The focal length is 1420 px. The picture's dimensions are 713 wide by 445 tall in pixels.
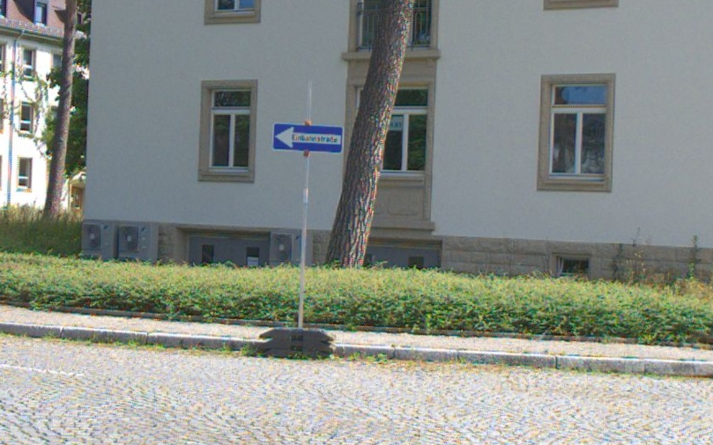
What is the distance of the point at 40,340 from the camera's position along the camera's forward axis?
16.0 m

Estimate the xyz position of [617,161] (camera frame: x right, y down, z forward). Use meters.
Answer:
(5.17, -1.16, 28.79)

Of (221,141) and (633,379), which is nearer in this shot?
(633,379)

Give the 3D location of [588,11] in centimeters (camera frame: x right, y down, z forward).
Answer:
(465, -406, 2907)

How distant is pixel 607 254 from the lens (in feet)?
94.7

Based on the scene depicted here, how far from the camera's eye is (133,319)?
1778cm

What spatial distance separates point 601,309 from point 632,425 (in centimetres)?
757

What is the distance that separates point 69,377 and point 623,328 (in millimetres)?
8616

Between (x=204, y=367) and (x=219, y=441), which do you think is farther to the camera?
(x=204, y=367)

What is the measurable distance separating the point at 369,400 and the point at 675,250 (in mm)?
17667

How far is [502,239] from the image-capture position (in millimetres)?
29849

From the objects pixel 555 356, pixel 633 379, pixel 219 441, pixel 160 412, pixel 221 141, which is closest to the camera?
pixel 219 441

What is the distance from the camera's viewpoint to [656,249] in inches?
1118

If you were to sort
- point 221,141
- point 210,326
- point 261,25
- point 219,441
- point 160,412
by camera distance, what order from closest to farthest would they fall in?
1. point 219,441
2. point 160,412
3. point 210,326
4. point 261,25
5. point 221,141

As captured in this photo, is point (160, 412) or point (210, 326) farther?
point (210, 326)

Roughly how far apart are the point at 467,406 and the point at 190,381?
243 cm

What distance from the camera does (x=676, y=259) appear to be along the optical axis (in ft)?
92.5

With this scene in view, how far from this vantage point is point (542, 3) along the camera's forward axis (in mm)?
29568

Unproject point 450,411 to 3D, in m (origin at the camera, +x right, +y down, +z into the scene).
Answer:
(0.73, 1.41, 11.26)

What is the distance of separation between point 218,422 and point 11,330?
724 cm

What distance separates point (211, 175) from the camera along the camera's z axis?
109 ft

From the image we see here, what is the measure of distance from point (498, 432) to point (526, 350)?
6158 millimetres

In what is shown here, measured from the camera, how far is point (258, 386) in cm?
1229
